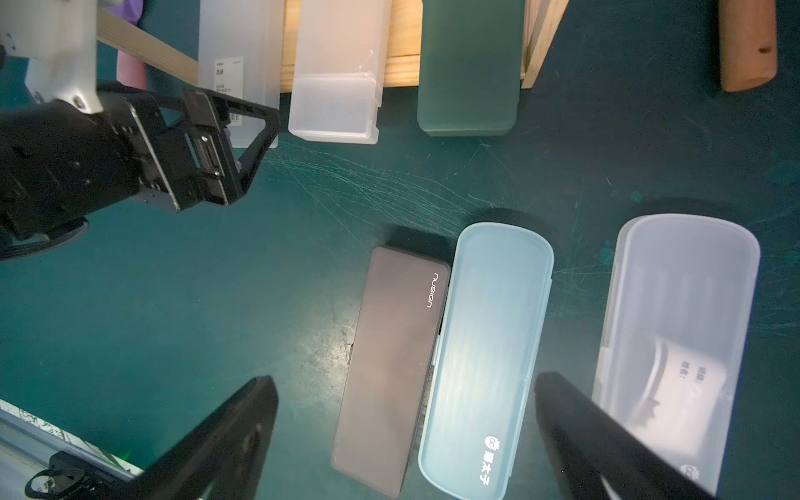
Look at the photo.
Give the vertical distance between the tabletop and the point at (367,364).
Its height is 0.021 m.
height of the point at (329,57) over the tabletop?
It's 0.047 m up.
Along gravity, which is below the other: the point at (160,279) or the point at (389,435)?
The point at (160,279) is lower.
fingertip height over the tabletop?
I'd estimate 0.160 m.
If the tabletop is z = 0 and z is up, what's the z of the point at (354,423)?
Its height is 0.021 m.
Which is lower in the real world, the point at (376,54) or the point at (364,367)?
The point at (364,367) is lower.
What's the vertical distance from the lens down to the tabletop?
The camera is at 0.251 m.
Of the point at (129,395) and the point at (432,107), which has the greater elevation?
The point at (432,107) is higher.
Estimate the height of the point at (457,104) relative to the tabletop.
It's 0.045 m up.
